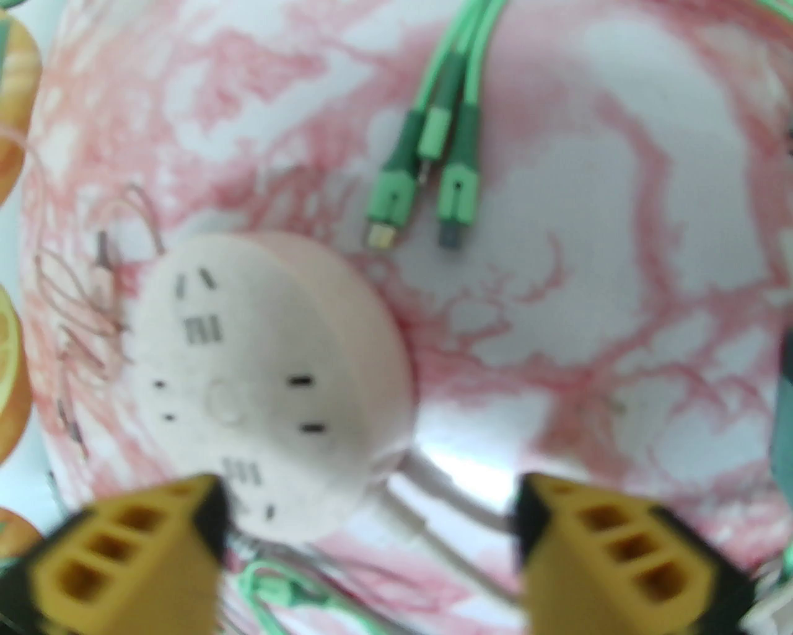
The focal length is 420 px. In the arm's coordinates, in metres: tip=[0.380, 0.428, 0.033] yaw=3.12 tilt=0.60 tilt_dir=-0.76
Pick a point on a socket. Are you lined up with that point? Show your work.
Socket: pixel (272, 384)
Spot straight below the gripper: (427, 454)
Offset right in the image ≈ -0.032 m
Offset up in the image ≈ 0.026 m
Image right, in the arm's axes = (cos(yaw), sin(yaw)) = (cos(3.12), sin(3.12)) = (-1.000, 0.022)
Image up, in the arm's axes = (-sin(yaw), cos(yaw)) = (-0.022, -1.000)
Move = offset right · image right + offset up · image up = -0.032 · (-1.000, 0.022) + 0.026 · (-0.022, -1.000) = (0.031, -0.027) m
Target = tip + move = (0.380, 0.428) + (0.031, -0.027) = (0.411, 0.401) m
Length of the move = √(0.031² + (-0.027)²) = 0.041 m
Lined up (within 0.02 m)? 0.041 ≥ 0.02, so no
